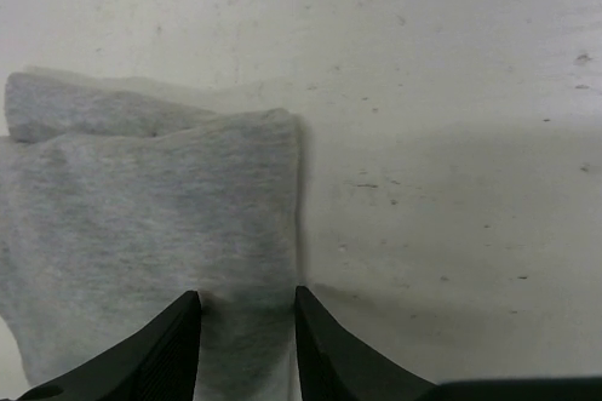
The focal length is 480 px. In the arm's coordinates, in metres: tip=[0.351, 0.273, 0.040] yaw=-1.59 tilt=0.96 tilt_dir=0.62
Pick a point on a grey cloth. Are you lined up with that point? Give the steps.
Grey cloth: at (97, 225)
Where the gripper would land if lowered vertically: (250, 297)
Gap right in the picture ≈ -0.069 m
Gap up in the picture ≈ 0.020 m
Picture right, in the arm's axes = (cos(yaw), sin(yaw)) = (cos(-1.59), sin(-1.59)) = (-0.019, -1.000)
Picture up, in the arm's axes = (-sin(yaw), cos(yaw)) = (1.000, -0.019)
Move = gap right × picture right + gap up × picture up = -0.069 × (-0.019, -1.000) + 0.020 × (1.000, -0.019) = (0.021, 0.069) m
Goal = tip + move = (0.351, 0.273) + (0.021, 0.069) = (0.372, 0.342) m
Length of the move = √(0.021² + 0.069²) = 0.072 m
Lined up (within 0.02 m)? 0.072 ≥ 0.02, so no
